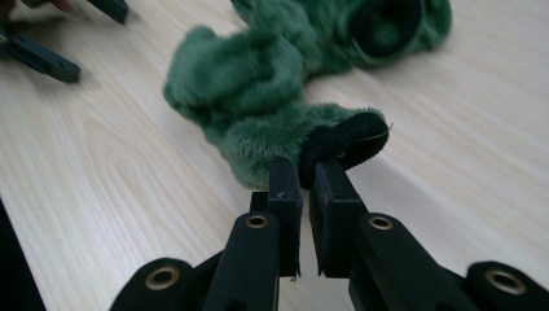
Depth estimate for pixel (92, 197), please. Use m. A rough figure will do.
0.19m
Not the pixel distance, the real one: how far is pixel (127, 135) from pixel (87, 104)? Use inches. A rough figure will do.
2in
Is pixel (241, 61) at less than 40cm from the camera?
yes
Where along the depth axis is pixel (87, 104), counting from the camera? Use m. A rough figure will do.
0.23m
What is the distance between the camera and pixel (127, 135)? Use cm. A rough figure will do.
21cm
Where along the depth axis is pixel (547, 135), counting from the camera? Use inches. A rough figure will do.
7in
